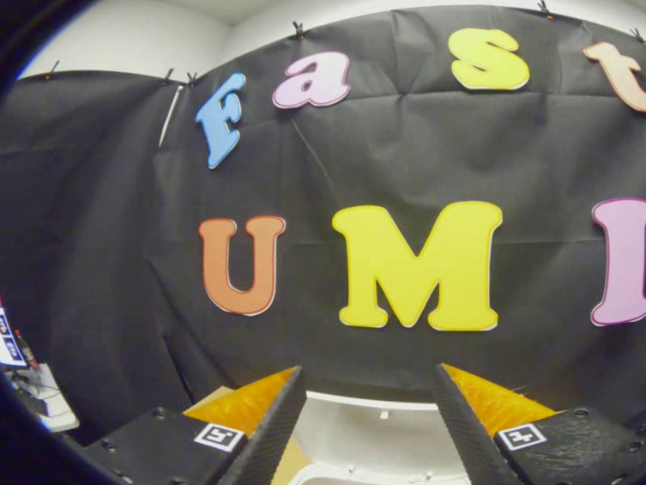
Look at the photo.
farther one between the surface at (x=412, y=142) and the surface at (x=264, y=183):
The surface at (x=264, y=183).
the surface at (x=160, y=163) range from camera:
36.2 in.
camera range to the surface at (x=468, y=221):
18.5 in.
